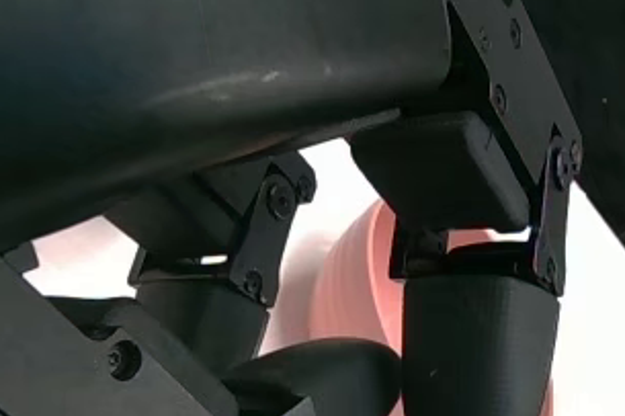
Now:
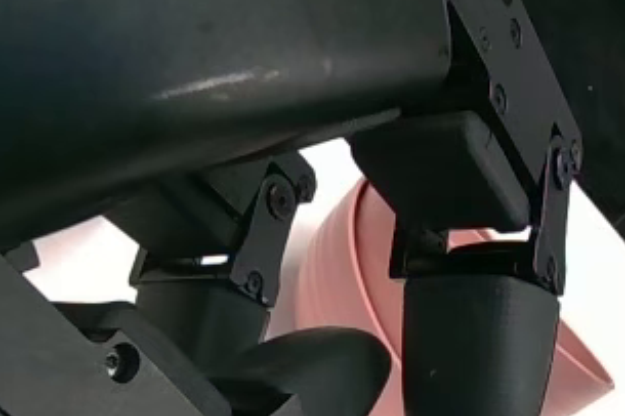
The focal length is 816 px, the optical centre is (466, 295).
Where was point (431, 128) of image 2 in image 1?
on the gripper
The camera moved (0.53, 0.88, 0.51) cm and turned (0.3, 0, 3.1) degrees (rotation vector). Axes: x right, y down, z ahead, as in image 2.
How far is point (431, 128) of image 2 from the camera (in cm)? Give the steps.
Match in image 1: it moves with the camera, so can't triangulate
Depth by eye ≈ 11.9 cm
